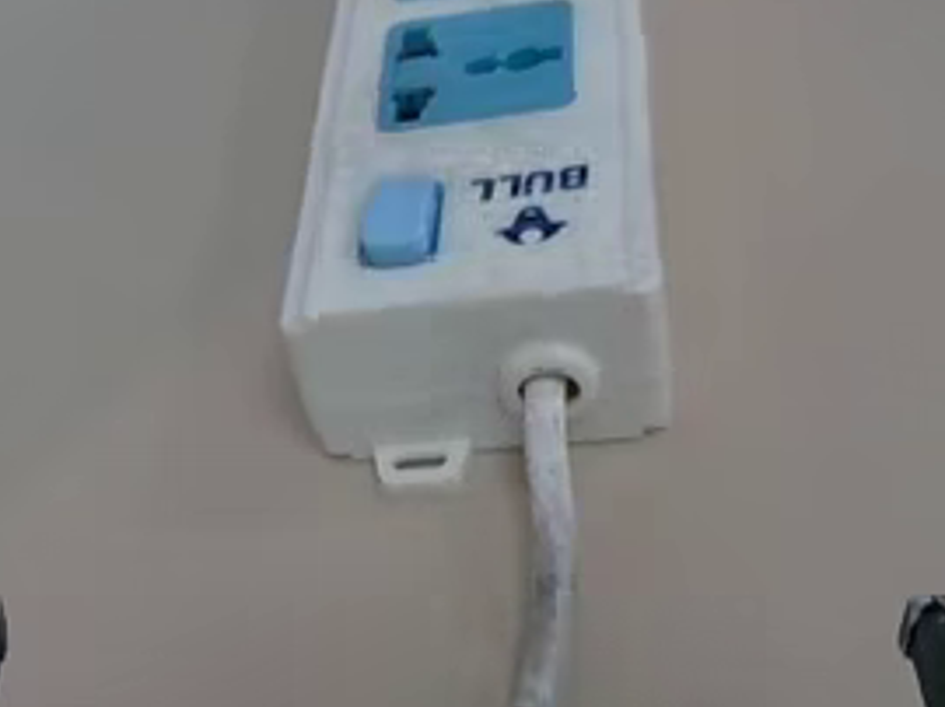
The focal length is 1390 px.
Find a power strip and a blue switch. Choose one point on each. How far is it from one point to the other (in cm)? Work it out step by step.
Power strip: pixel (477, 243), depth ≈ 19.9 cm
Blue switch: pixel (400, 225), depth ≈ 20.1 cm
Offset across the image ≈ 1.1 cm
Depth offset = 20.1 - 19.9 = 0.2 cm
Straight-line distance = √(offset across the image² + depth offset²) = √(1.1² + 0.2²) = 1.1 cm
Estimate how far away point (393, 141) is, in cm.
21.9
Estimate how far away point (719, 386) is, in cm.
21.2
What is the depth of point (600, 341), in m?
0.20
